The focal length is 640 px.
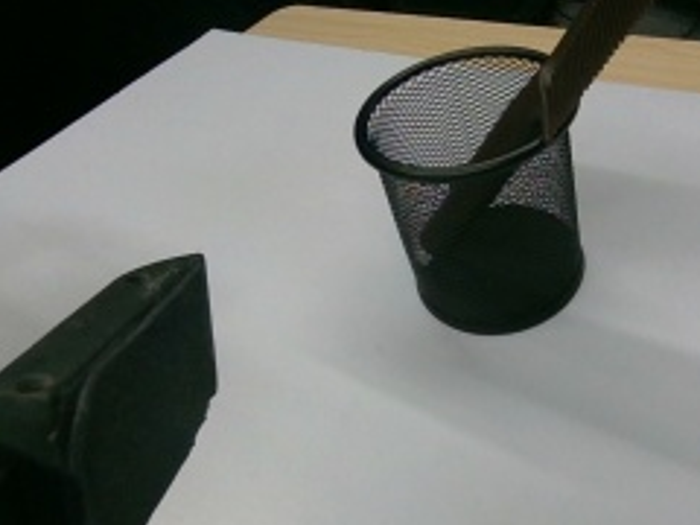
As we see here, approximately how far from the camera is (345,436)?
274 millimetres

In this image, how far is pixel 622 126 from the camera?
0.357 metres

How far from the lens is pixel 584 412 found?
24.5cm

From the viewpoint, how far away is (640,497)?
0.216 meters

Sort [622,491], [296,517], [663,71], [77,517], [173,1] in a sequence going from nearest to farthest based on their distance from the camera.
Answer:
[77,517], [622,491], [296,517], [663,71], [173,1]

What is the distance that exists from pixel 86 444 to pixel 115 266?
361 millimetres

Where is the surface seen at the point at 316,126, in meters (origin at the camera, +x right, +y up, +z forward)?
(-0.023, 0.097, 0.458)

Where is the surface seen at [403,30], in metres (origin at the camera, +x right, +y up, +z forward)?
(0.050, 0.213, 0.574)

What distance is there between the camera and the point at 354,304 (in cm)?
32.5

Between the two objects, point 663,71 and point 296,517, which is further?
point 663,71

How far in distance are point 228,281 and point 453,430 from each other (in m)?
0.165

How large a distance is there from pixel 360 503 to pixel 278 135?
0.945 ft

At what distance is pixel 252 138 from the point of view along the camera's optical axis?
1.548 feet

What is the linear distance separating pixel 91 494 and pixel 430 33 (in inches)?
21.48

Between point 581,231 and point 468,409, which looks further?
point 581,231

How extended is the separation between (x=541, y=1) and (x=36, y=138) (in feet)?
4.178

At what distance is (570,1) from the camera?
69.46 inches

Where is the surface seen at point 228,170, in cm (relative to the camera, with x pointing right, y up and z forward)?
(-8.2, 6.4, 45.1)

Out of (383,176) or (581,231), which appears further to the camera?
(581,231)

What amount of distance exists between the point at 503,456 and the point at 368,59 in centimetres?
35.8

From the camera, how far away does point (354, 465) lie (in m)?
0.263

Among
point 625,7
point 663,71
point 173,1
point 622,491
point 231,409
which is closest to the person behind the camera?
point 625,7

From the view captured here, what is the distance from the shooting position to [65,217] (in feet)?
1.533
